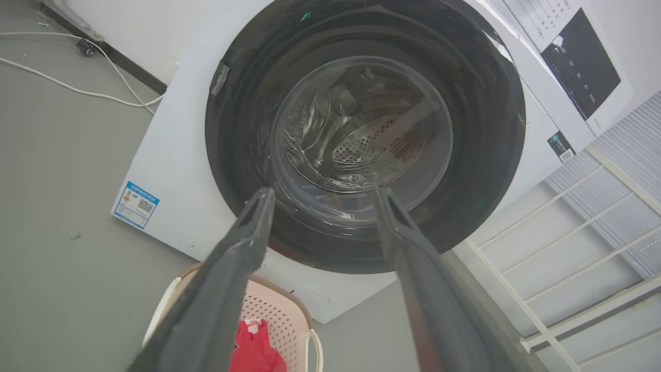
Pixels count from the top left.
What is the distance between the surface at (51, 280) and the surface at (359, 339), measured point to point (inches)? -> 30.6 in
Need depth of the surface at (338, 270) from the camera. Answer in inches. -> 20.3 in
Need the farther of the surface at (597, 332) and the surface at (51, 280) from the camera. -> The surface at (597, 332)
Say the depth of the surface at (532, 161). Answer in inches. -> 17.5 in
